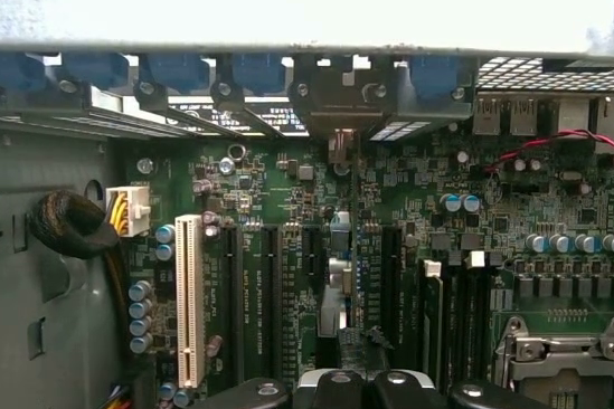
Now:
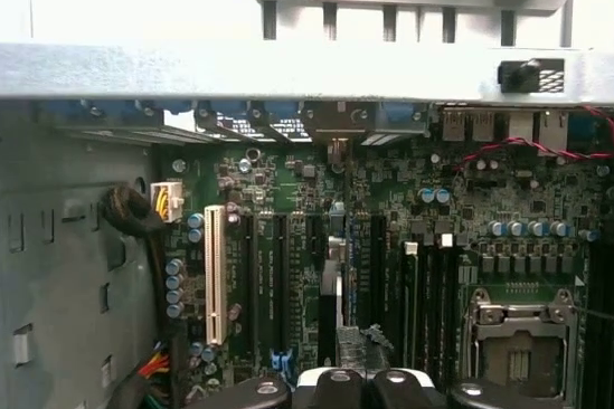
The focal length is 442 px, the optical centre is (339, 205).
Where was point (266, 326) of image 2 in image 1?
[254, 363]
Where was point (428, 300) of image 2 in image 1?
[453, 331]
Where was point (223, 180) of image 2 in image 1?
[198, 184]
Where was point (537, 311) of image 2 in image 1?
[586, 345]
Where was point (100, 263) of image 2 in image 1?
[29, 292]
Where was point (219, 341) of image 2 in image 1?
[195, 383]
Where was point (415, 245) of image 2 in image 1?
[438, 265]
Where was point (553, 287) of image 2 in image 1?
[603, 315]
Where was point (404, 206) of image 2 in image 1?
[423, 215]
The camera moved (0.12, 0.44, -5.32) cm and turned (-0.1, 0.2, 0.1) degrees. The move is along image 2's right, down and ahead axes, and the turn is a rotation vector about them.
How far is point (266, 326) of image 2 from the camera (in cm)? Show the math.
Match in image 1: (254, 363)
Lens distortion: small
Without the rotation = (254, 363) rotated by (0.1, -0.2, -0.1) degrees = (253, 362)
Shift in y = 362 - 326 = 36 px
Pixels from centre = 362 - 205 = 157 px
Depth = (focal length × move down - pixels from centre × move ahead) / shift = (442 × 0.44 - 157 × (-5.32)) / 36 = (194.48 - (-835.24)) / 36 = 1029.72 / 36 = 28.6 cm
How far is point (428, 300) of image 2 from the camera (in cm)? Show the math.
Match in image 1: (453, 331)
Lens distortion: small
Without the rotation = (453, 331) rotated by (0.1, -0.2, -0.1) degrees = (452, 330)
Shift in y = 330 - 300 = 30 px
Pixels from centre = 330 - 205 = 125 px
Depth = (focal length × move down - pixels from centre × move ahead) / shift = (442 × 0.44 - 125 × (-5.32)) / 30 = (194.48 - (-665)) / 30 = 859.48 / 30 = 28.6 cm
